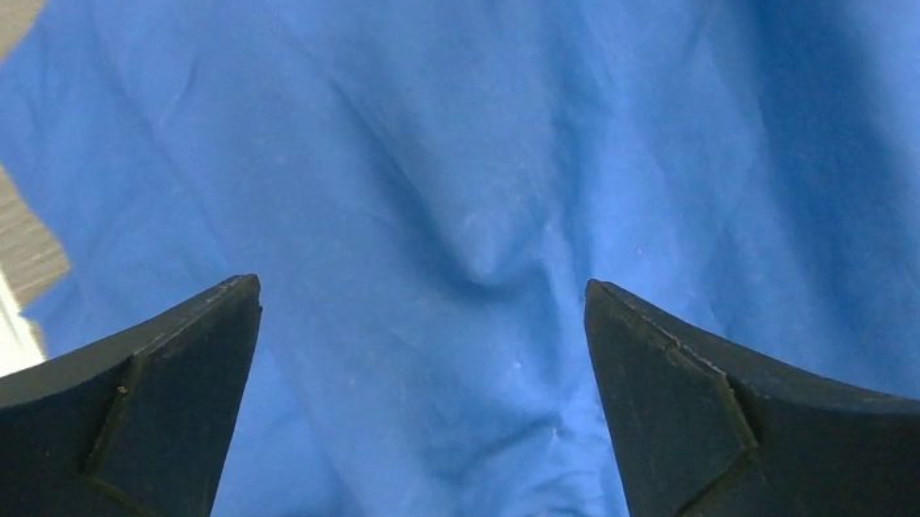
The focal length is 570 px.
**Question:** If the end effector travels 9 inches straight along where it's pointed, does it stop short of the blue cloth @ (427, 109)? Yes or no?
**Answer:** No.

